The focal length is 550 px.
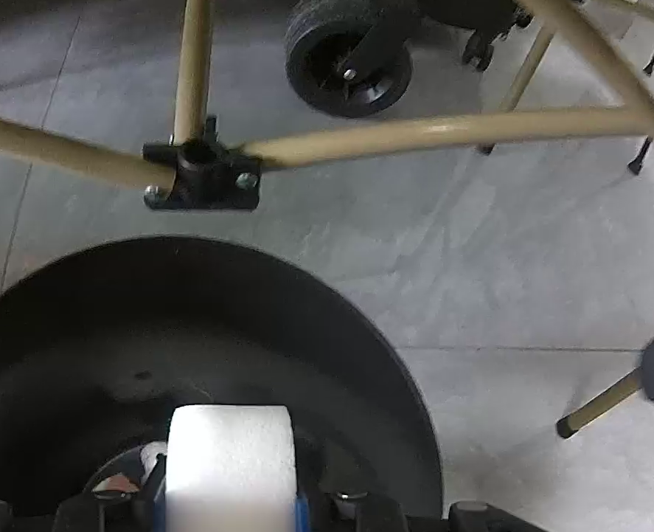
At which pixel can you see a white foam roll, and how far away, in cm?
(231, 510), 10.4 cm

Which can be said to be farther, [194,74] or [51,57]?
[51,57]

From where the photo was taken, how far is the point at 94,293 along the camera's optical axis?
24.9 cm

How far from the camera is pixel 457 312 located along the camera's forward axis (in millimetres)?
619

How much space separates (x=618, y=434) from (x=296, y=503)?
2.034 feet

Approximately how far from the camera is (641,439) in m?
0.591

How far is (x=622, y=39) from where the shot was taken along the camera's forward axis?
1.323 metres

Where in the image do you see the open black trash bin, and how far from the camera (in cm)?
(60, 358), 25.7 cm

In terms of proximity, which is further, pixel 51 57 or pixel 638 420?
pixel 51 57

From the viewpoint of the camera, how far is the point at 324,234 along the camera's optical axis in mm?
633

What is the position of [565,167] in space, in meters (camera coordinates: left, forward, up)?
(-0.399, 0.848, 0.170)

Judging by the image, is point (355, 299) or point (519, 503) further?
point (355, 299)

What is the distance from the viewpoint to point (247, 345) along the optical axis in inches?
11.81

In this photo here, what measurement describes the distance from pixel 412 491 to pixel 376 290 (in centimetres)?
38.5

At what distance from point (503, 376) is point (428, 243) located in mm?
184

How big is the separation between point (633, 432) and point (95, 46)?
0.927 meters

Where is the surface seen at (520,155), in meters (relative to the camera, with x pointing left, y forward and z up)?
(-0.309, 0.828, 0.179)

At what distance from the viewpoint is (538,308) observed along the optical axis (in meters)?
0.657

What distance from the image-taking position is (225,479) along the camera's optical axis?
0.108 m

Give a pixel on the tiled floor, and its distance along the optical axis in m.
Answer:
(493,254), 0.686 m
